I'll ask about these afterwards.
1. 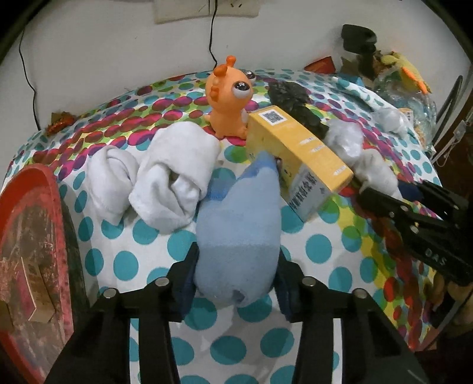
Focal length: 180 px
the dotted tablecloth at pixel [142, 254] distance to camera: 5 in
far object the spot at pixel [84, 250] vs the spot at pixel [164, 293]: the spot at pixel [84, 250]
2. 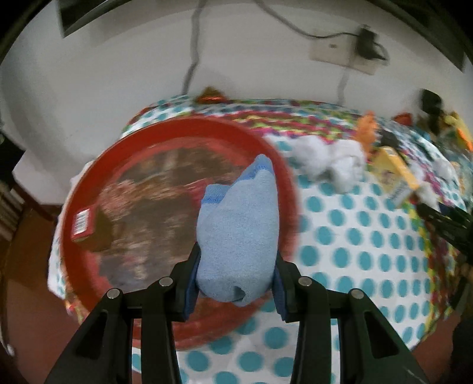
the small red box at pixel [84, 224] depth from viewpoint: 6 in
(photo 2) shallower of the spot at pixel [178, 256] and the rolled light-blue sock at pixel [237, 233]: the rolled light-blue sock at pixel [237, 233]
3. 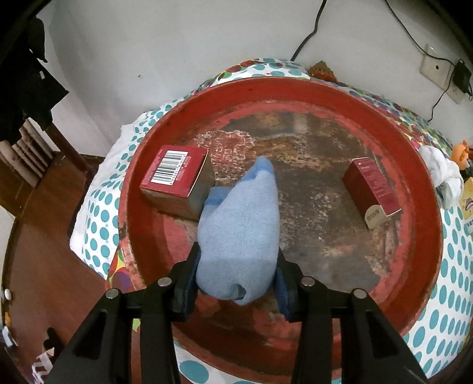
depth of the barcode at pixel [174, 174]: 5 in
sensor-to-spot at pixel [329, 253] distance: 5 in
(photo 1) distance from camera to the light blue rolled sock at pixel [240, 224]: 4 in
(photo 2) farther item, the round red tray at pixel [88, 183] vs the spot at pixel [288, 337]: the round red tray at pixel [88, 183]
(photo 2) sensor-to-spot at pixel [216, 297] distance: 3 in
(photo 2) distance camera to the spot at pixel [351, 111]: 14 in
